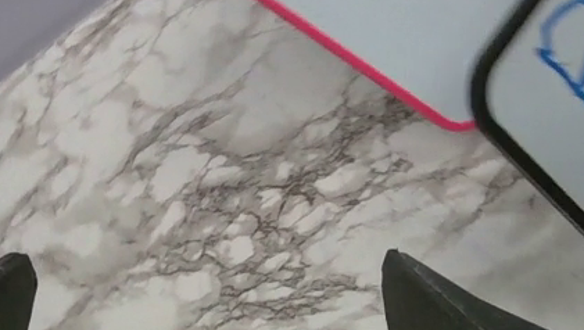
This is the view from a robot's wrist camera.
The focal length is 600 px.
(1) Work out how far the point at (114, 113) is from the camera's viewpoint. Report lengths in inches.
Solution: 21.9
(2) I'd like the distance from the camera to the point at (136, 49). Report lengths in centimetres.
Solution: 58.4
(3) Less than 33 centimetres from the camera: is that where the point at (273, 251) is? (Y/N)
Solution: N
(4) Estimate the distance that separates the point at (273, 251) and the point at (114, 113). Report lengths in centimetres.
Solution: 22.8
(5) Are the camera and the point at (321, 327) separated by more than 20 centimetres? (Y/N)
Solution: Y
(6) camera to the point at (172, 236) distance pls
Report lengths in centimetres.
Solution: 46.8
